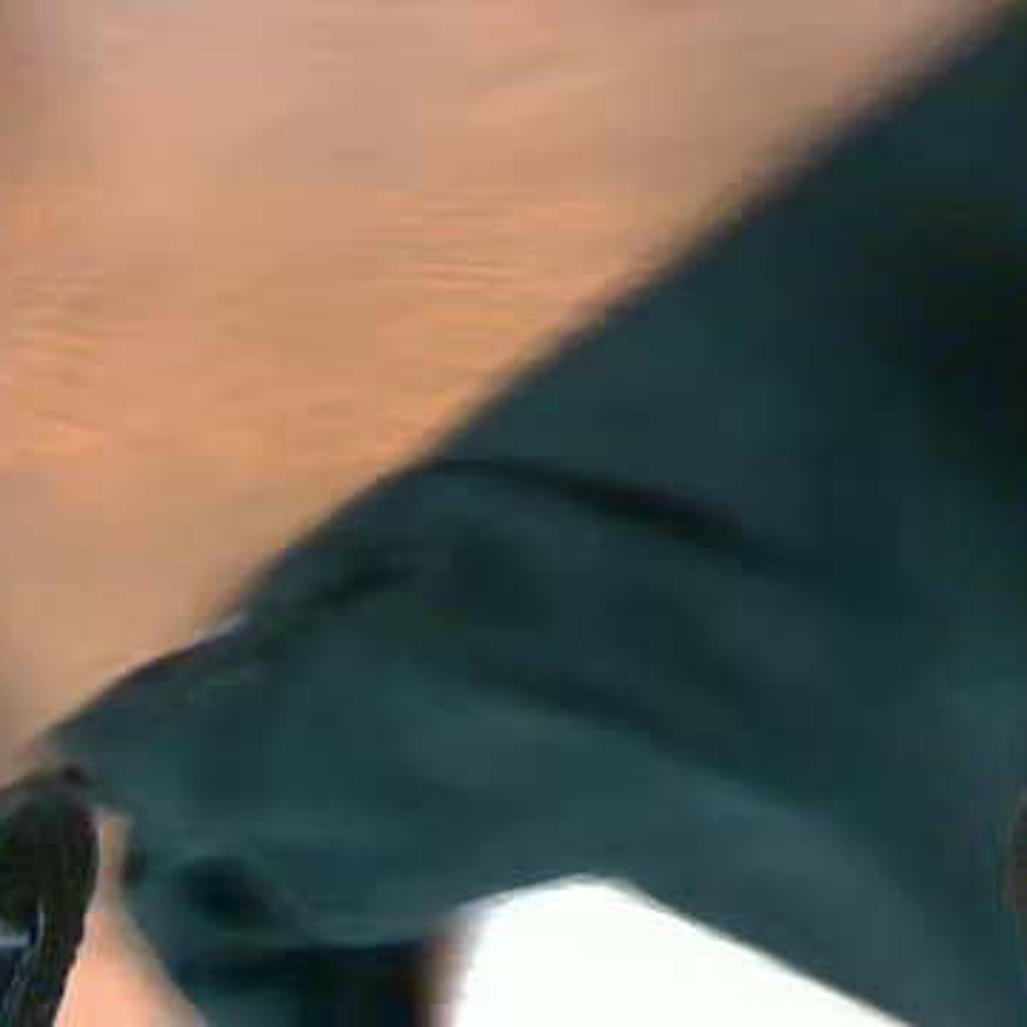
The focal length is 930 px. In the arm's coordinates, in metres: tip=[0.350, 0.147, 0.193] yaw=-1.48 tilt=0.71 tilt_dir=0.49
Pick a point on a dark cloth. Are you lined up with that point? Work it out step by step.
Dark cloth: at (783, 589)
Spot straight below the gripper: (763, 762)
Gap right in the image ≈ 0.008 m
Gap up in the image ≈ 0.053 m
Image right, in the arm's axes = (cos(yaw), sin(yaw)) = (cos(-1.48), sin(-1.48)) = (0.091, -0.996)
Image up, in the arm's axes = (-sin(yaw), cos(yaw)) = (0.996, 0.091)
Move = gap right × image right + gap up × image up = 0.008 × (0.091, -0.996) + 0.053 × (0.996, 0.091) = (0.054, -0.003) m
Target = tip + move = (0.350, 0.147) + (0.054, -0.003) = (0.404, 0.144) m
Length of the move = √(0.054² + (-0.003)²) = 0.054 m
Lined up (within 0.02 m)? 0.054 ≥ 0.02, so no
